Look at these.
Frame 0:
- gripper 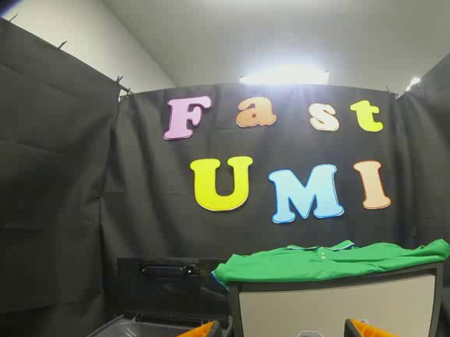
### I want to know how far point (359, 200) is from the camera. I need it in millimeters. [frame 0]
1159 mm.

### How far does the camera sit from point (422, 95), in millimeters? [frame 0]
1131 mm.

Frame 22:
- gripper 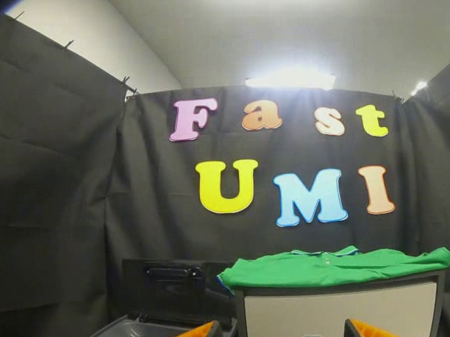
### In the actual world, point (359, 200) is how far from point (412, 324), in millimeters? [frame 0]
974 mm.

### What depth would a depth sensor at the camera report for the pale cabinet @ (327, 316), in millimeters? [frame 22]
323 mm.

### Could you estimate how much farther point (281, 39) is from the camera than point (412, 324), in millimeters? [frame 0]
1920 mm.

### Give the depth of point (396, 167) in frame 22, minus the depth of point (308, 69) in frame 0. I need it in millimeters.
-1323 mm.

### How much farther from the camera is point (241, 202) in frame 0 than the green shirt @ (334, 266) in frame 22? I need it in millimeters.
840 mm.

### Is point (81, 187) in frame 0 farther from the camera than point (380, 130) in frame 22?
No.

